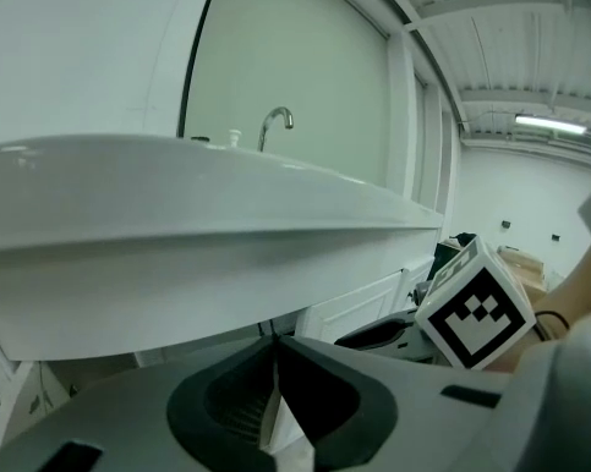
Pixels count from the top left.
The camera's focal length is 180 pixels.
How far off is the spot at (444, 295) from whoever took this picture? 10.2 centimeters
What is the direct line distance between the spot at (283, 165) and the spot at (384, 108)? 176.0 centimeters
Depth to the spot at (284, 294), please. 16.7 centimeters
Of the two, the spot at (316, 187) and the spot at (116, 231), which one is farther back? the spot at (316, 187)
What distance is the spot at (444, 300) from the camera at? 10.2 centimeters
